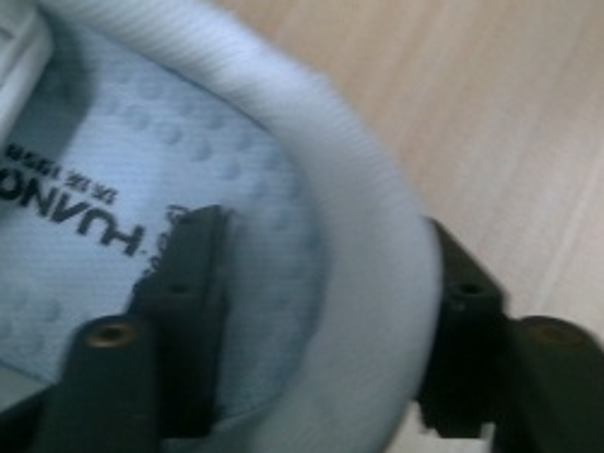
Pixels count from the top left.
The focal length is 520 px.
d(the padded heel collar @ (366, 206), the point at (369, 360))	2.7 cm
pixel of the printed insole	(102, 206)
